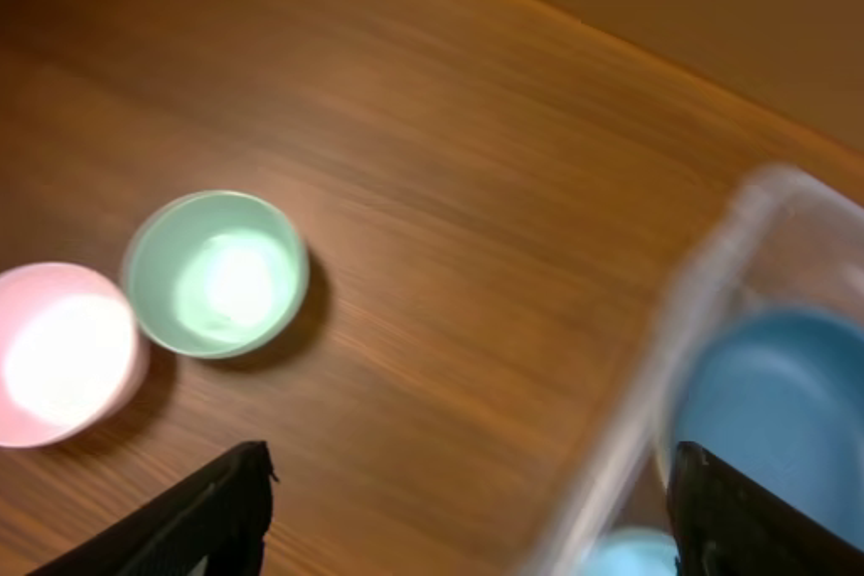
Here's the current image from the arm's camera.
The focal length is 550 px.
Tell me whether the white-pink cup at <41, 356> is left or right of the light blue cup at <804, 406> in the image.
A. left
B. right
A.

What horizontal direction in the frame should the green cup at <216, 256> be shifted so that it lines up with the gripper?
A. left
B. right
B.

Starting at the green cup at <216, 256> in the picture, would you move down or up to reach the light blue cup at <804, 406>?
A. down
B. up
A.

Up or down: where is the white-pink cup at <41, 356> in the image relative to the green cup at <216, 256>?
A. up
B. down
B.

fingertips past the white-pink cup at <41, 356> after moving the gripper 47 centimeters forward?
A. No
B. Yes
B.

